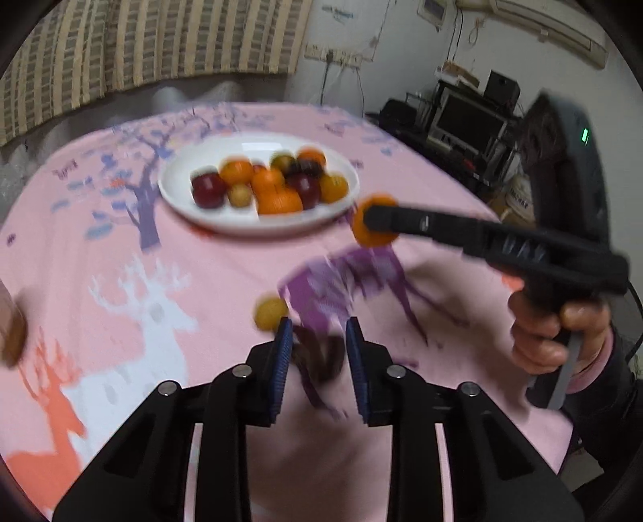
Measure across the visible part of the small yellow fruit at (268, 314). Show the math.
True size: about 2.8 cm
Endpoints: (257, 329), (280, 298)
Size in pixels = sqrt((280 - 257)^2 + (329 - 298)^2) = 39 px
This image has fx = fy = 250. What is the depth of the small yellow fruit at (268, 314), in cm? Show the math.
Distance = focal length * true size / size in pixels = 250 * 2.8 / 39 = 17.9 cm
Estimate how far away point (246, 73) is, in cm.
80.5
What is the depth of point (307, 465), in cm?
11.4
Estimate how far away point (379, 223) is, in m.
0.140
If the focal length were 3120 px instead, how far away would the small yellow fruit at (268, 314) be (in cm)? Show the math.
Distance = focal length * true size / size in pixels = 3120 * 2.8 / 39 = 224.0 cm
